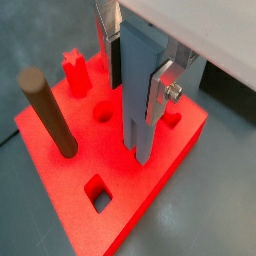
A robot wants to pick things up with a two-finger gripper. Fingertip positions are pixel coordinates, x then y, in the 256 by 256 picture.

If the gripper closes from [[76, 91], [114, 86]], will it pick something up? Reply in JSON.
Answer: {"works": false, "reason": "slips"}

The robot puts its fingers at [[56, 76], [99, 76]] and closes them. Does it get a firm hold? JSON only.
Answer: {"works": true}

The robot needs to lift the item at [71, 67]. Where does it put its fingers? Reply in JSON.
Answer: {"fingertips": [[61, 84], [93, 70]]}

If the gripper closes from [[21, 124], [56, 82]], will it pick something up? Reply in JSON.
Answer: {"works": true}

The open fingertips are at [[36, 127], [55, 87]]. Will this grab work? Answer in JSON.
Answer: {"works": true}

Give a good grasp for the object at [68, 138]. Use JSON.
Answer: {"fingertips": [[28, 125], [60, 88]]}

